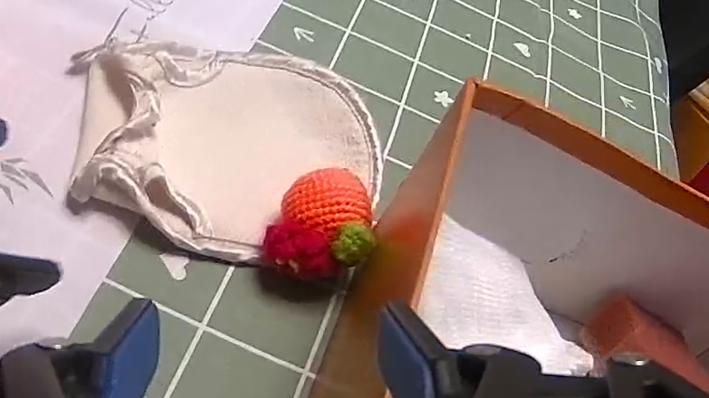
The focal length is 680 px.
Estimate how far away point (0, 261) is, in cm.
20.3
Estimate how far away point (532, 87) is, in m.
0.456
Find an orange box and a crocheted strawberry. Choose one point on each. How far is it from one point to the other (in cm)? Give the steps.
Orange box: at (596, 225), depth ≈ 28.1 cm
Crocheted strawberry: at (324, 230), depth ≈ 29.3 cm
Gap across the image ≈ 12.4 cm
Depth gap = 29.3 − 28.1 = 1.2 cm
Straight-line distance = √(gap across the image² + depth gap²) = √(12.4² + 1.2²) = 12.5 cm
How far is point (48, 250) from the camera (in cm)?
29.2
